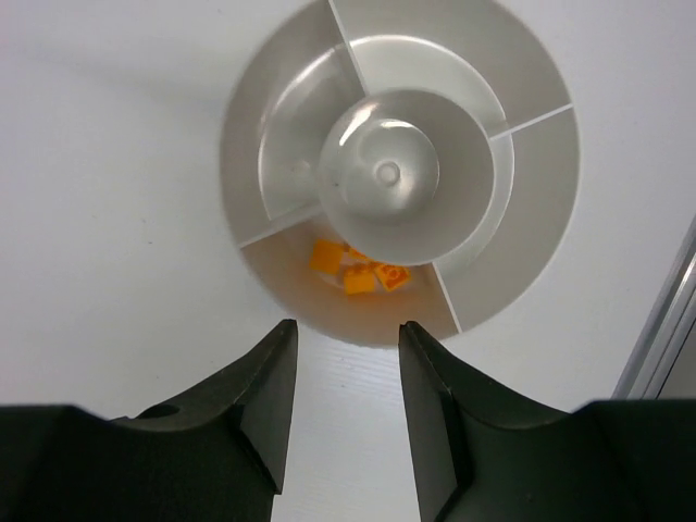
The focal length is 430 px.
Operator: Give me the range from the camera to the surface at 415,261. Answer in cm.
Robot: Looks like 15.5 cm.
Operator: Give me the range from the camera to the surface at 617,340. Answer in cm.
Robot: Looks like 29.0 cm.
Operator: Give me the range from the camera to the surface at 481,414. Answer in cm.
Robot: Looks like 6.6 cm.
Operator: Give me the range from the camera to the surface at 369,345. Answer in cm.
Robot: Looks like 18.5 cm.
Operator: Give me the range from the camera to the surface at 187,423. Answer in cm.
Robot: Looks like 6.2 cm.
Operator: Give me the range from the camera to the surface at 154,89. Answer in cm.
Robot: Looks like 24.9 cm.
